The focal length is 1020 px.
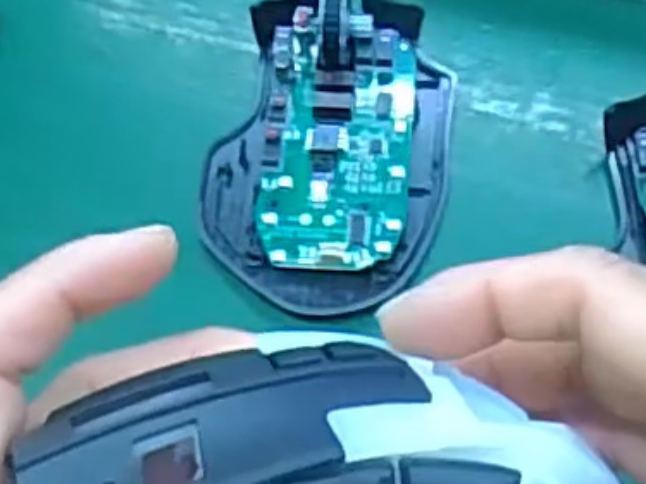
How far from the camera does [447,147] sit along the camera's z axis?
1.081 ft

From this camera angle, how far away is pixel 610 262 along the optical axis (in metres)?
0.176

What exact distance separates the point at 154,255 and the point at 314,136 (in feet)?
0.473

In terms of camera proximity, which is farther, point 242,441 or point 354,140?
point 354,140

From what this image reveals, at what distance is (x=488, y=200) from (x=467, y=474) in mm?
174

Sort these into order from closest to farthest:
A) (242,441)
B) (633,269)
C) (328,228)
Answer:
(242,441)
(633,269)
(328,228)

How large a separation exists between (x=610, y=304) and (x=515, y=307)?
0.059ft

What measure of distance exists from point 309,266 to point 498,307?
12.6cm

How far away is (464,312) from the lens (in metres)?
0.185

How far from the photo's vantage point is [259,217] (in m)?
0.311

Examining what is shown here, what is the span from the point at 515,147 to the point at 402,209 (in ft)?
0.156

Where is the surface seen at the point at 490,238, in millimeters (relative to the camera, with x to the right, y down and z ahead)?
(51, -1, 309)

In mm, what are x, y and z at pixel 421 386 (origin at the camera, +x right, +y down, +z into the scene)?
(16, 24, 168)

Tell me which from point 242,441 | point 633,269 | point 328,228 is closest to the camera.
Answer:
point 242,441

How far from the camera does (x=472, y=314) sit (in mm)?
185

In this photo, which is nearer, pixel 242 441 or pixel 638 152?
pixel 242 441

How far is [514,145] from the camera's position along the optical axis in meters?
0.331

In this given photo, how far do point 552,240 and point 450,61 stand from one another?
0.077m

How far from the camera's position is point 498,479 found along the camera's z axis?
15.4 centimetres

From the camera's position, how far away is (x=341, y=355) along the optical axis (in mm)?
170

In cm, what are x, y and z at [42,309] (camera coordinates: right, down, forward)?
(-4.8, 1.1, 17.6)

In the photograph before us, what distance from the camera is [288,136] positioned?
0.324 meters

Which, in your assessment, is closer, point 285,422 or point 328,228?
point 285,422
